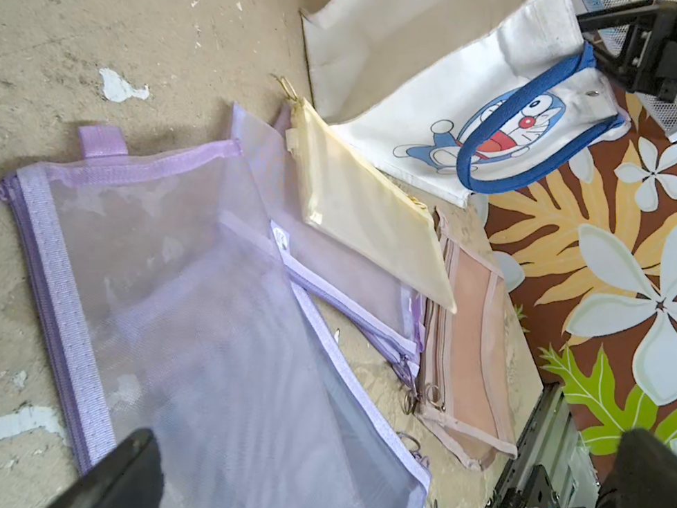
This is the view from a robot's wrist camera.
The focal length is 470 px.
**how much the gripper must go left-right, up-down and front-back for touching the canvas bag at (446, 28) in cm? Roughly is fine. Leave out the unit. Use signs: + is right and down and forward.**
[5, -3, 35]

